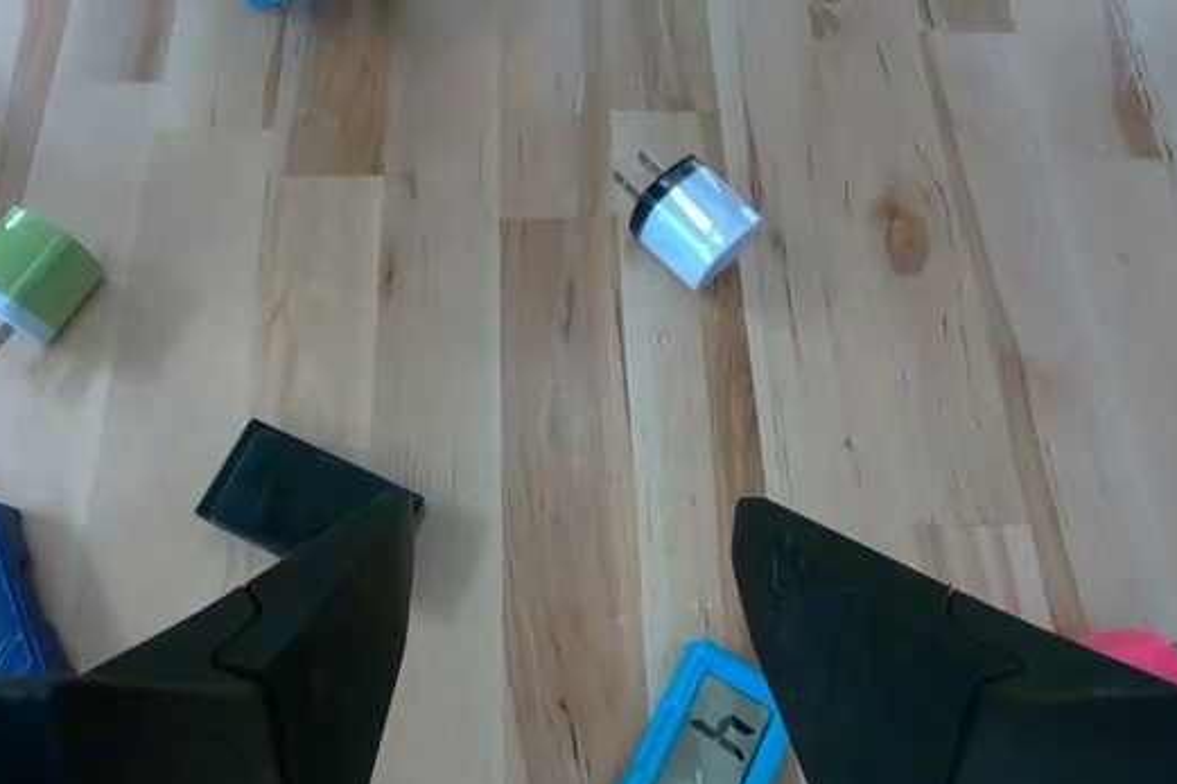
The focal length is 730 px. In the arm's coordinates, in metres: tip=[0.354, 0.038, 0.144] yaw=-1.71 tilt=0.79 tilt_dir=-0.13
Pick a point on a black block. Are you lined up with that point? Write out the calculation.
Black block: at (301, 489)
Where the gripper would land if lowered straight down: (558, 653)
Offset right in the picture ≈ -0.078 m
Offset up in the picture ≈ 0.046 m
Picture right, in the arm's axes = (cos(yaw), sin(yaw)) = (cos(-1.71), sin(-1.71)) = (-0.139, -0.990)
Picture up, in the arm's axes = (-sin(yaw), cos(yaw)) = (0.990, -0.139)
Move = offset right · picture right + offset up · picture up = -0.078 · (-0.139, -0.990) + 0.046 · (0.990, -0.139) = (0.056, 0.071) m
Target = tip + move = (0.354, 0.038) + (0.056, 0.071) = (0.410, 0.109) m
Distance to move = √(0.056² + 0.071²) = 0.090 m
Lined up (within 0.02 m)? 0.090 ≥ 0.02, so no
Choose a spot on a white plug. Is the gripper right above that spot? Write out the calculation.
White plug: at (690, 220)
Where the gripper would land if lowered straight down: (558, 653)
Offset right in the picture ≈ 0.045 m
Offset up in the picture ≈ 0.133 m
Picture right, in the arm's axes = (cos(yaw), sin(yaw)) = (cos(-1.71), sin(-1.71)) = (-0.139, -0.990)
Picture up, in the arm's axes = (-sin(yaw), cos(yaw)) = (0.990, -0.139)
Move = offset right · picture right + offset up · picture up = 0.045 · (-0.139, -0.990) + 0.133 · (0.990, -0.139) = (0.125, -0.063) m
Target = tip + move = (0.354, 0.038) + (0.125, -0.063) = (0.479, -0.025) m
Distance to move = √(0.125² + (-0.063)²) = 0.140 m
Lined up (within 0.02 m)? 0.140 ≥ 0.02, so no
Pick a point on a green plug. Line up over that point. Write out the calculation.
Green plug: at (25, 276)
Where the gripper would land if lowered straight down: (558, 653)
Offset right in the picture ≈ -0.170 m
Offset up in the picture ≈ 0.109 m
Picture right, in the arm's axes = (cos(yaw), sin(yaw)) = (cos(-1.71), sin(-1.71)) = (-0.139, -0.990)
Picture up, in the arm's axes = (-sin(yaw), cos(yaw)) = (0.990, -0.139)
Move = offset right · picture right + offset up · picture up = -0.170 · (-0.139, -0.990) + 0.109 · (0.990, -0.139) = (0.132, 0.153) m
Target = tip + move = (0.354, 0.038) + (0.132, 0.153) = (0.486, 0.191) m
Distance to move = √(0.132² + 0.153²) = 0.202 m
Lined up already (within 0.02 m)? 0.202 ≥ 0.02, so no
